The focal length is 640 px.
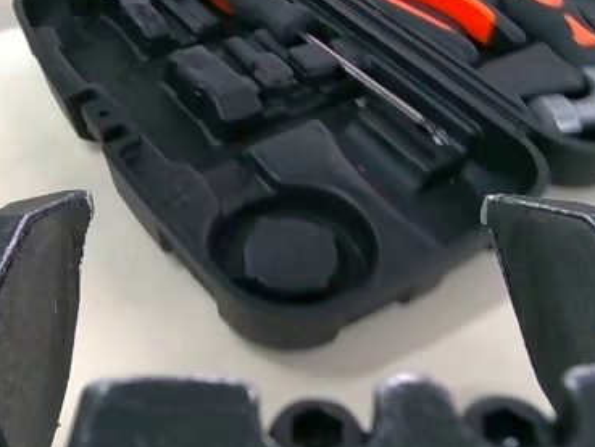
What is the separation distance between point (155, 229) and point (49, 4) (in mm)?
162

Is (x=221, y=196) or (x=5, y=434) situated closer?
(x=5, y=434)

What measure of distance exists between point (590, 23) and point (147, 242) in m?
0.246

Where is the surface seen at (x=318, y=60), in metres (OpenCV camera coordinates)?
(0.009, -0.073, 0.285)

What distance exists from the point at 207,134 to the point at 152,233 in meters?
0.055

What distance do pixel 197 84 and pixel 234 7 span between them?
70 millimetres

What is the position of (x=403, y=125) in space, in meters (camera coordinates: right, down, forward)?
(0.044, -0.042, 0.272)

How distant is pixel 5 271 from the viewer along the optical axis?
64 mm

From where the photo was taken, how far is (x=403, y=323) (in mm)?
225

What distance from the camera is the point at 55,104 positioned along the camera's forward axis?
0.290 meters

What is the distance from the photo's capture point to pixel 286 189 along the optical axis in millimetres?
235

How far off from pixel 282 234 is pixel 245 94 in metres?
0.075

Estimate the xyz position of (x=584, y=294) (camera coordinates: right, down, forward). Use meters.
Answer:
(0.034, 0.008, 0.079)

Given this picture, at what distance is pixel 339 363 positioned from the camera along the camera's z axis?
0.694 feet

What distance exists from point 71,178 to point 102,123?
0.109 ft

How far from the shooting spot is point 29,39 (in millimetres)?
276

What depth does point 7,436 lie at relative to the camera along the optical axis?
6.3cm

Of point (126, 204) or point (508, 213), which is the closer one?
point (508, 213)

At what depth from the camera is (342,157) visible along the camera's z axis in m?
0.243

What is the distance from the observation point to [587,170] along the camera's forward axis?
0.258 metres

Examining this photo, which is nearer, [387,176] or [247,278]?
[247,278]

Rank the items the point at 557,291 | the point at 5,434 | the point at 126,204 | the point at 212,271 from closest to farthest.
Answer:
1. the point at 5,434
2. the point at 557,291
3. the point at 212,271
4. the point at 126,204

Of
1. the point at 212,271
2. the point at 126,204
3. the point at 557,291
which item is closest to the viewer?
the point at 557,291
